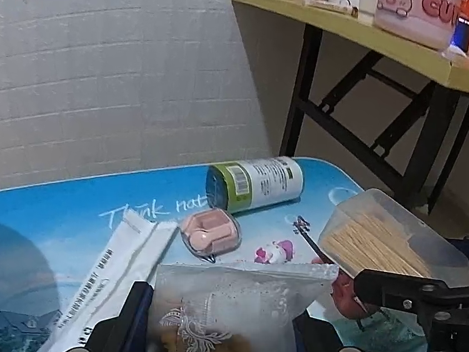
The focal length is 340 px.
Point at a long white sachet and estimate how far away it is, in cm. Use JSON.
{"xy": [115, 272], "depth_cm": 25.4}
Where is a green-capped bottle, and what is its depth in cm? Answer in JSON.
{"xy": [254, 183], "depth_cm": 31.8}
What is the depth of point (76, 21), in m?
0.62
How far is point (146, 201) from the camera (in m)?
0.34
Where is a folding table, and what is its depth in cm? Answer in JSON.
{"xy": [393, 49], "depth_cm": 30.6}
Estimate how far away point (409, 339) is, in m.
0.23
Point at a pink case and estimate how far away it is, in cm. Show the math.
Pixel: (210, 230)
Opposite edges: (185, 244), (236, 222)
Size in pixels = √((236 - 185)² + (244 - 222)²) = 56 px
Real size ≈ 4.7 cm
Distance = focal length × real size / size in pixels = 340 × 4.7 / 56 = 28.5 cm
